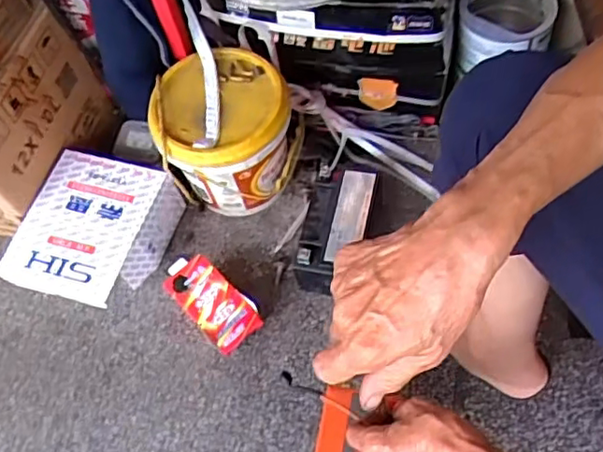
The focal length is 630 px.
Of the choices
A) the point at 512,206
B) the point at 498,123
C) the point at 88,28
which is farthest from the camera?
the point at 88,28

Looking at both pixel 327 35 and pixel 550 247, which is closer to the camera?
pixel 550 247

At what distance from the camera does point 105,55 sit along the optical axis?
32.04 inches

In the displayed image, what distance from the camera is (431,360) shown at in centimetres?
36.3

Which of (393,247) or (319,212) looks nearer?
(393,247)

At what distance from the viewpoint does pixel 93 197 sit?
83.5 centimetres

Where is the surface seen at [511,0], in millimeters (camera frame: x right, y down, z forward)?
(284, -305, 837)

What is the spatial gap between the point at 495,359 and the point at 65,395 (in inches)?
20.81

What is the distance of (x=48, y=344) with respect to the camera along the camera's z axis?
0.839 m

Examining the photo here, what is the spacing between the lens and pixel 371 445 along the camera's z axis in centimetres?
50.8

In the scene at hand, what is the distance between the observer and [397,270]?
0.355 meters

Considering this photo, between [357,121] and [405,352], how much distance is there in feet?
1.979

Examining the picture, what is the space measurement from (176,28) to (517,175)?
1.819 ft

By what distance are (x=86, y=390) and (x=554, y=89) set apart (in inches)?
26.59

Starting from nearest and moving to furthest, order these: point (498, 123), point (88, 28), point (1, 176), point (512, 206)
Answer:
point (512, 206) → point (498, 123) → point (1, 176) → point (88, 28)

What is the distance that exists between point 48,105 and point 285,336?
16.74 inches

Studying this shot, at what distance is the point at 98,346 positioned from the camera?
32.82 inches

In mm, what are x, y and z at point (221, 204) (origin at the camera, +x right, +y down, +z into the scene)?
(-113, -30, 892)

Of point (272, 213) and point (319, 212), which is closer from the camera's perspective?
point (319, 212)

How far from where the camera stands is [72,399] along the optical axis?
31.65 inches

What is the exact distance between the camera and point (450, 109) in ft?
1.481

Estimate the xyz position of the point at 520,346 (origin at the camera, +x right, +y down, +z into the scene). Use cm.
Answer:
(21.8, 12.0, 61.8)

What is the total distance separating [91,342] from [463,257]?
631 mm
